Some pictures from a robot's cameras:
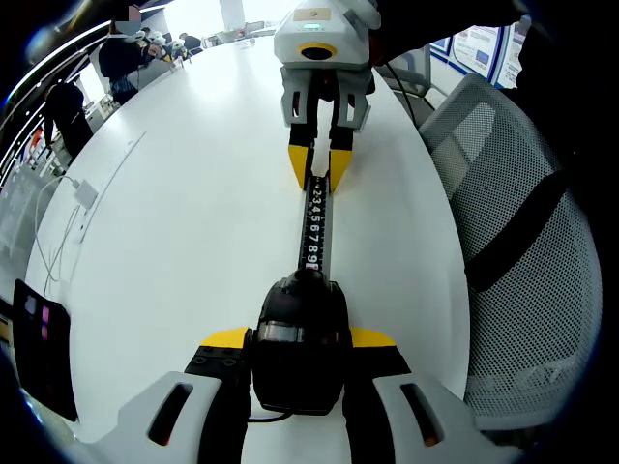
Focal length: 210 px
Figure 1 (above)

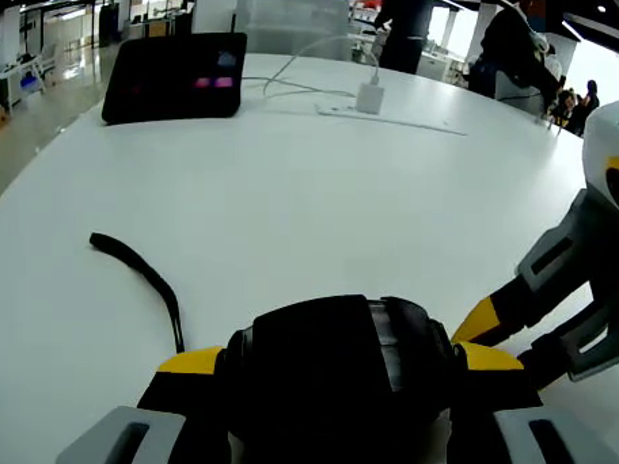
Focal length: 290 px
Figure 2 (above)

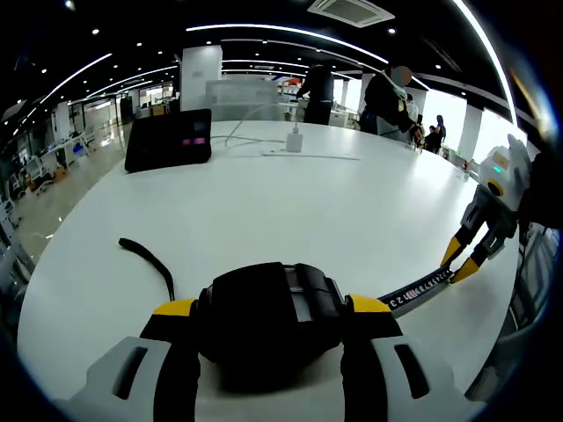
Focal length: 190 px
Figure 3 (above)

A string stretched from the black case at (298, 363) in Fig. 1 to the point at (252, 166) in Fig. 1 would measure 237 mm.
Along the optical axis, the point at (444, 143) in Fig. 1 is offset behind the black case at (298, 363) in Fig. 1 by 178 mm.
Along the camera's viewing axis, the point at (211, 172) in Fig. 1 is 248 mm out.
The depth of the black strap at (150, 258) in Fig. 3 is 172 mm.
